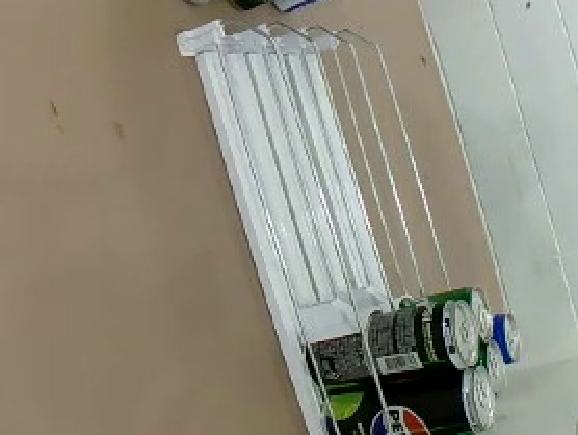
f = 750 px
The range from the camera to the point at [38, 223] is 42 cm.
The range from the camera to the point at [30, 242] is 41 cm.
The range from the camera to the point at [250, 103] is 65 cm.
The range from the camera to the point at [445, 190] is 107 cm.
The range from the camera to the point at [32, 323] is 40 cm.
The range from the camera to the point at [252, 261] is 61 cm.
